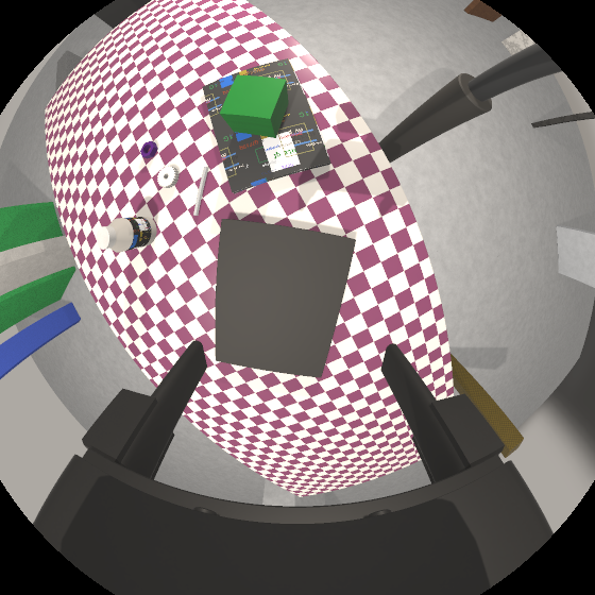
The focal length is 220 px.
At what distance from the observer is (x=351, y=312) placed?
1.082 ft

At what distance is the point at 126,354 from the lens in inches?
50.27

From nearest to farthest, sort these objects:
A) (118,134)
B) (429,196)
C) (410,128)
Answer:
(118,134) < (410,128) < (429,196)

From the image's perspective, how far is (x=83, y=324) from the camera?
47.57 inches

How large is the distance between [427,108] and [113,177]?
0.659m

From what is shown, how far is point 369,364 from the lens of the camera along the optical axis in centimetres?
36.4

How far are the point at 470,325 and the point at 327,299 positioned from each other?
1472 millimetres

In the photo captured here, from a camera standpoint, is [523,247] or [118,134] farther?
[523,247]

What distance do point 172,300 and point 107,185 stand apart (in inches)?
10.33

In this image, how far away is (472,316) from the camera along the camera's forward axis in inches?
45.28

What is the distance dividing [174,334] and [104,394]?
235.8 cm

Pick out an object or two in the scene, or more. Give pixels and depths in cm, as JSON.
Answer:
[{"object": "bottle", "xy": [126, 234], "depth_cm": 21.9}, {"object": "gear", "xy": [168, 176], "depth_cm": 24.8}, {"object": "nut", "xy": [147, 148], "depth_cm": 23.3}, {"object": "book", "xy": [265, 152], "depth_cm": 24.3}, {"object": "box", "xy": [278, 295], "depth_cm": 29.4}, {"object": "block", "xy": [256, 105], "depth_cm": 17.2}]

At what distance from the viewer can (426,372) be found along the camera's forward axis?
0.374 m

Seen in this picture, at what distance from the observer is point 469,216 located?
938mm

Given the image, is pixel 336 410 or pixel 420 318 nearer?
pixel 420 318

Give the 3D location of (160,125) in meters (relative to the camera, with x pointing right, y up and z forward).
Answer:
(-0.223, 0.280, 0.225)

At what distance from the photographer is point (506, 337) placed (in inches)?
48.05

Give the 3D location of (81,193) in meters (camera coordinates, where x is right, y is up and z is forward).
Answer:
(-0.447, 0.214, 0.250)
